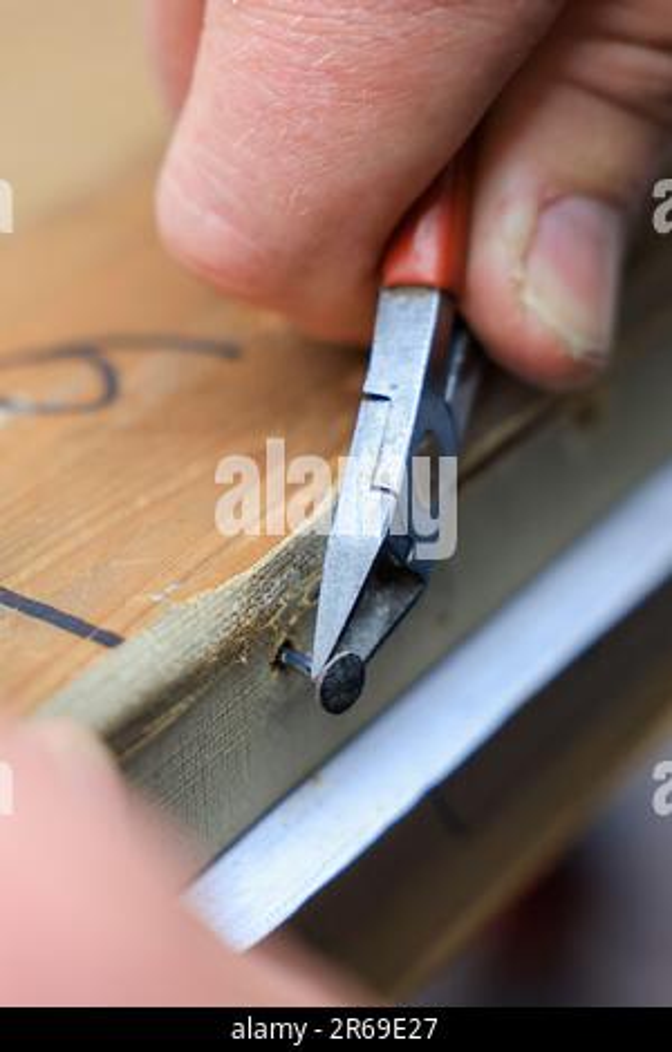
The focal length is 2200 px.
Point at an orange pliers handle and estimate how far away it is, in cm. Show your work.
Position in the image: (433, 236)
Edge pixels: (413, 285), (469, 151)
Apparent span = √((469 − 413)² + (285 − 151)²) = 145 px
Actual span ≈ 1.4 cm
Depth = focal length × actual span / apparent span = 2200 × 1.4 / 145 = 21.2 cm
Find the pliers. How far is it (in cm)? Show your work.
Position in the image: (393, 442)
Edge pixels: (334, 710), (464, 155)
Apparent span = √((464 − 334)² + (710 − 155)²) = 570 px
Actual span ≈ 5.0 cm
Depth = focal length × actual span / apparent span = 2200 × 5.0 / 570 = 19.3 cm
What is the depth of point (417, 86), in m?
0.194
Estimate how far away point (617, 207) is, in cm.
21.6
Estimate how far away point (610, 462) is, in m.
0.233
